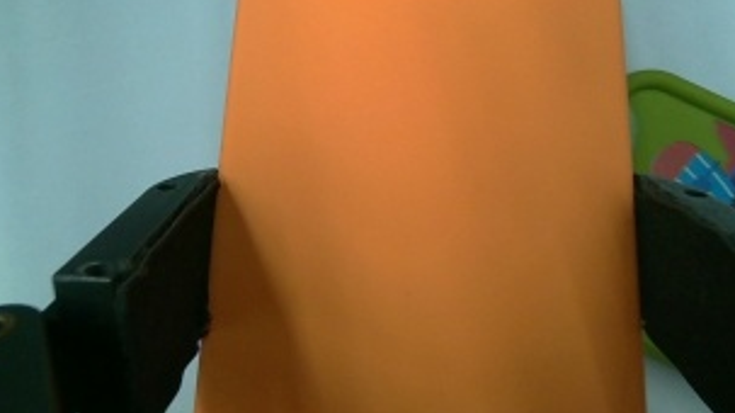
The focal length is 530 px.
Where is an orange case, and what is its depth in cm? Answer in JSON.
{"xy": [428, 312], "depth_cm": 7.9}
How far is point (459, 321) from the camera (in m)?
0.079
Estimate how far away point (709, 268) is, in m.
0.067
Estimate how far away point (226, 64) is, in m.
0.174
